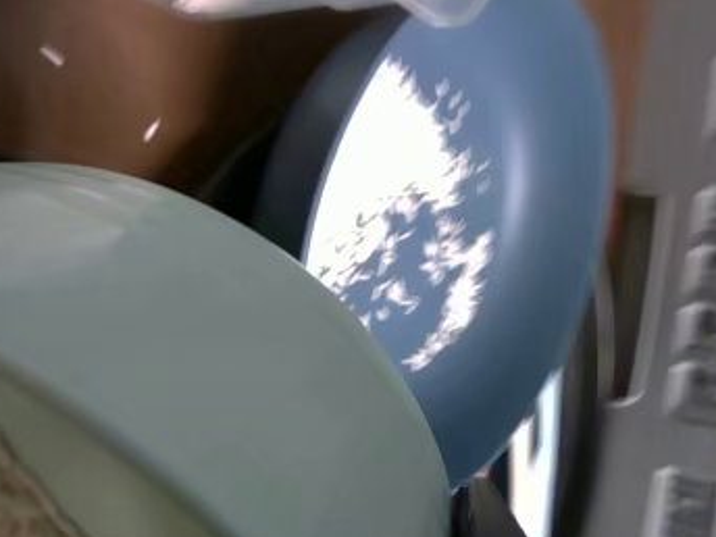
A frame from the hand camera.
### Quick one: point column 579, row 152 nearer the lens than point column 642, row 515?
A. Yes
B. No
A

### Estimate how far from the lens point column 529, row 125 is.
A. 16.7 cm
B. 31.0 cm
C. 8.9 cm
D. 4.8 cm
B

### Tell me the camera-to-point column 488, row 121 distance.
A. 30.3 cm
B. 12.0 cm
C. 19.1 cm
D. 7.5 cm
A

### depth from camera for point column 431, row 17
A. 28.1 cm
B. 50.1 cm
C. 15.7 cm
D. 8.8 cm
C

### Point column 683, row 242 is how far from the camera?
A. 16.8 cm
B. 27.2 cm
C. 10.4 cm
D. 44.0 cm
D

